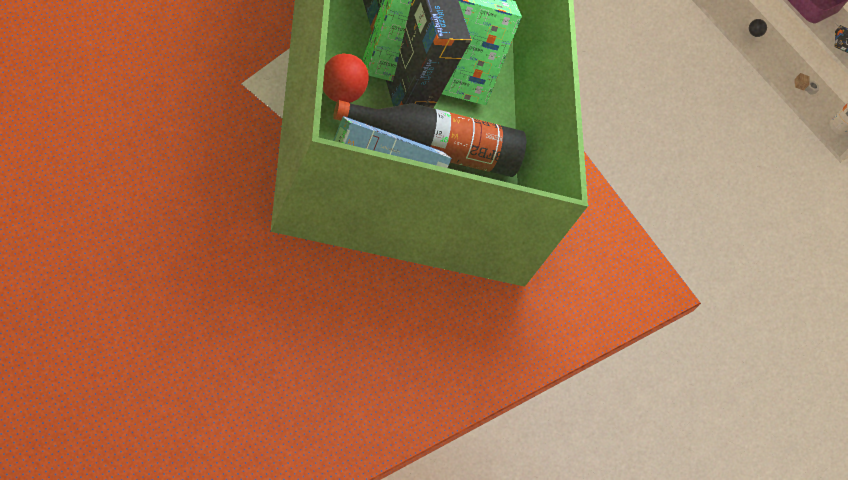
The estimated distance from the bottle at (x=447, y=134) to pixel (x=515, y=85) is 0.26 metres.
Going straight from pixel (x=777, y=188) to pixel (x=438, y=145) covers 2.01 metres.
The 3D distance between pixel (x=374, y=250) and pixel (x=578, y=6) comes to 2.17 metres.
Pixel (x=438, y=145) lies at roughly 1.98 metres from the camera.
distance from pixel (x=430, y=74) to pixel (x=515, y=170) is roughly 0.20 metres
